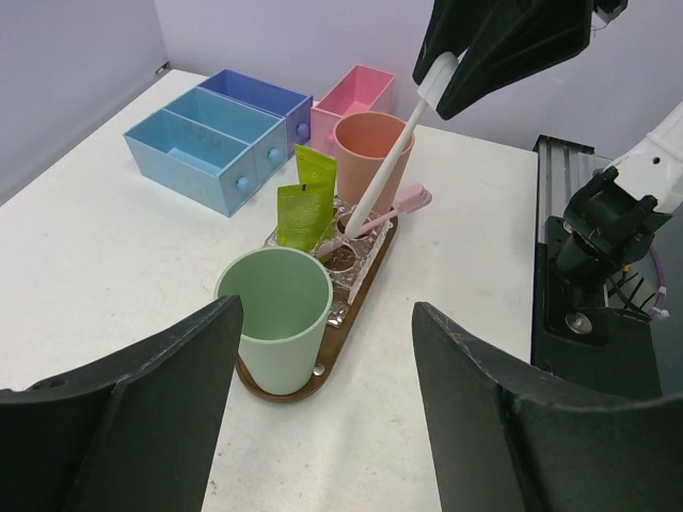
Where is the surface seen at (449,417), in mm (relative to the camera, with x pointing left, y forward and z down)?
(-26, 97, 36)

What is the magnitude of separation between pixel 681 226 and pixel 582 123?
0.219m

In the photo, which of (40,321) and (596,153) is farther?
(596,153)

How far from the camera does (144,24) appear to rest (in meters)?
0.765

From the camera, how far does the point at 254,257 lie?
13.24 inches

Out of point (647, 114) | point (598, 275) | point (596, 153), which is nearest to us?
point (598, 275)

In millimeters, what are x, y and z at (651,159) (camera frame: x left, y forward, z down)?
(-298, 395, -97)

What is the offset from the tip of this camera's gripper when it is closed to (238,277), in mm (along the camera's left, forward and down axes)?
(75, 185, -4)

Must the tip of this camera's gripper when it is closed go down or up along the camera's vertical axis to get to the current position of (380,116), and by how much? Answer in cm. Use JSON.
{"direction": "up", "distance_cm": 18.0}

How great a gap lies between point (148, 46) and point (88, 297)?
1.815 feet

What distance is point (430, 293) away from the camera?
50.9cm

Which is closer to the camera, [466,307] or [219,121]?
[466,307]

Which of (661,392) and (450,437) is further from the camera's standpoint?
(661,392)

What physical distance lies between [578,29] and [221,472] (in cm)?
41.1

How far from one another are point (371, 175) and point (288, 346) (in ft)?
0.719

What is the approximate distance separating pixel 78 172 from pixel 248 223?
27.6 cm

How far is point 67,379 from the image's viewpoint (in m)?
0.076

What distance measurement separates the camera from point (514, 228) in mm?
589

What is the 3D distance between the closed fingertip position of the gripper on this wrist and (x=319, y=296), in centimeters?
19.5

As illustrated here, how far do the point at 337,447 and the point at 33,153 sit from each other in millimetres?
620

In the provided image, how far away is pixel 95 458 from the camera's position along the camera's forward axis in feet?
0.209

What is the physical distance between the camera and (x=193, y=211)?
0.572 meters

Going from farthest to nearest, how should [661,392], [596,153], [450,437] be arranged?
[596,153], [661,392], [450,437]

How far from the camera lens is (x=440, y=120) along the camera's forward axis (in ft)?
2.482

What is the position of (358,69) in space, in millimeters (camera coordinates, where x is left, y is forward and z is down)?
(-32, 715, -327)

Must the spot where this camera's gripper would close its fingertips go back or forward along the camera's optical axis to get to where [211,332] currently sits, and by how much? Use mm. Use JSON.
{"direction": "back", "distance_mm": 31}

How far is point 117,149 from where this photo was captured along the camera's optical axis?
2.123 ft
